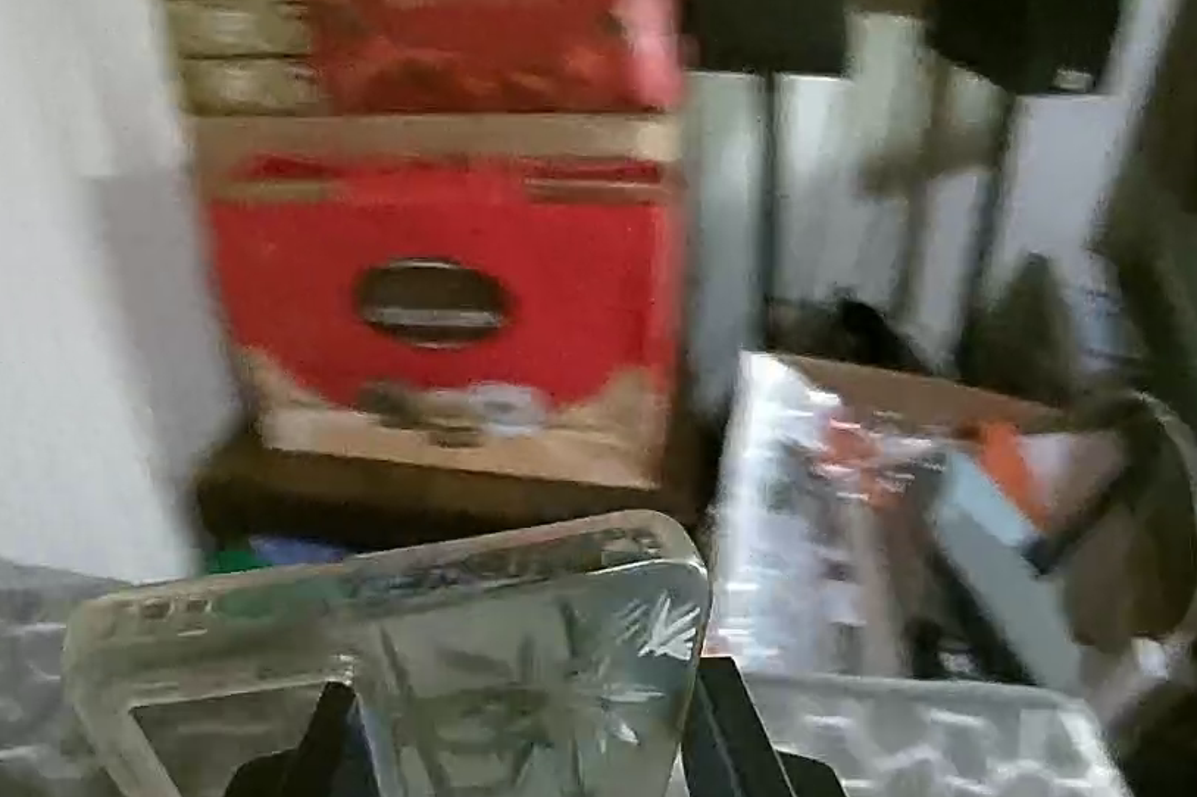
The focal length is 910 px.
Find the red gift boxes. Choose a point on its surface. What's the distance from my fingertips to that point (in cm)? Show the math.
Where the fingertips would meet: pixel (541, 695), depth ≈ 12.9 cm
Red gift boxes: pixel (450, 293), depth ≈ 62.0 cm
Ahead = object depth - fingertip depth = 62.0 - 12.9 = 49.1 cm
Right of the fingertips ≈ -5.9 cm
Down from the fingertips ≈ -14.2 cm
Distance = √(ahead² + right² + down²) = √(49.1² + (-5.9)² + (-14.2)²) = 51.5 cm
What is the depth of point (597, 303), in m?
0.608
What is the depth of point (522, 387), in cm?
66.6
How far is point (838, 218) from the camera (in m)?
0.996
